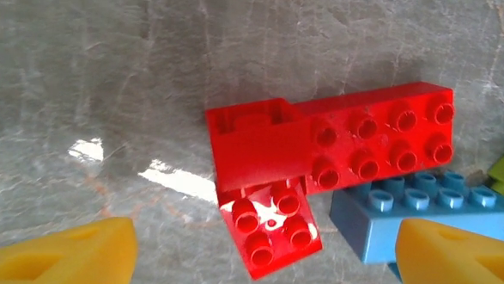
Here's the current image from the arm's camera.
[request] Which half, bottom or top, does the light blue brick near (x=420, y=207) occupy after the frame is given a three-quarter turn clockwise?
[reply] Top.
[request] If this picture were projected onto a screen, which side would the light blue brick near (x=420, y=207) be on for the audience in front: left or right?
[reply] Right.
